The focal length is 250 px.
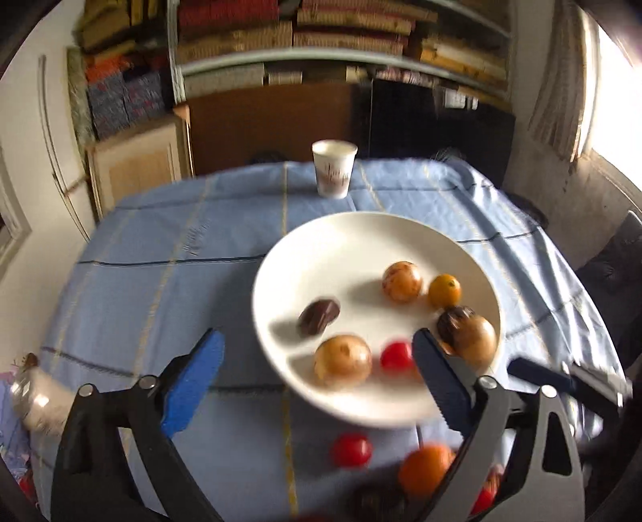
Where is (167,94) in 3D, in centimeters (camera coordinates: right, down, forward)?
(-76.3, -86.8, 85.8)

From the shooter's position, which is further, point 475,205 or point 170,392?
point 475,205

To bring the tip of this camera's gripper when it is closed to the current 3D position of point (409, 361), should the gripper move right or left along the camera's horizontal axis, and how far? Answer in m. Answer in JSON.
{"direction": "right", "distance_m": 0.074}

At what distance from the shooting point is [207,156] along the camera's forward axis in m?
1.05

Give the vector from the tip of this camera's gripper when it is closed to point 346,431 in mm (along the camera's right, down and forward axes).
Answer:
(23, 100, 35)

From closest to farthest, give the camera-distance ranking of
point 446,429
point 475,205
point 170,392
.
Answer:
point 170,392, point 446,429, point 475,205

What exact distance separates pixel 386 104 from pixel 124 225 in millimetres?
1117

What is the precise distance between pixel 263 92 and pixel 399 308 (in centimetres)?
112.9

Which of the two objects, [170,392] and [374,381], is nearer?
[170,392]

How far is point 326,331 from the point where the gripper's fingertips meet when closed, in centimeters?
10.4

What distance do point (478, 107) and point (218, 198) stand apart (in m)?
1.40

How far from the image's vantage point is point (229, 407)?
6.99 inches

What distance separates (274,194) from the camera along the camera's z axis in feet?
1.39

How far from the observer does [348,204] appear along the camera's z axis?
0.40 metres

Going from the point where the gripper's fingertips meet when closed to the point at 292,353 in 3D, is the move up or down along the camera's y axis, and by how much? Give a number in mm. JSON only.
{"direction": "down", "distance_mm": 42}

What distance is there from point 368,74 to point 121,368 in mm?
1475

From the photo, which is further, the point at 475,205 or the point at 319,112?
the point at 319,112

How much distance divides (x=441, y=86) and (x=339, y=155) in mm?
1294

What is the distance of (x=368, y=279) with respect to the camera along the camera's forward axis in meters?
0.28

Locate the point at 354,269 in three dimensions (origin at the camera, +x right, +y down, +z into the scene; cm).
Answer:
(4.3, 0.5, 28.8)

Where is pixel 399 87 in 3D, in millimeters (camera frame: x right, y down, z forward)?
(379, -819, 880)

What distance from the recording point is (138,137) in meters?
0.85

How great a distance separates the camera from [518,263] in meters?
0.29

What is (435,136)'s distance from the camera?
41.20 inches

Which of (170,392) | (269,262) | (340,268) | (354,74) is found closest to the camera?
(170,392)

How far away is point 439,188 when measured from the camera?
46.2 cm

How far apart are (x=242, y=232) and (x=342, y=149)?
217mm
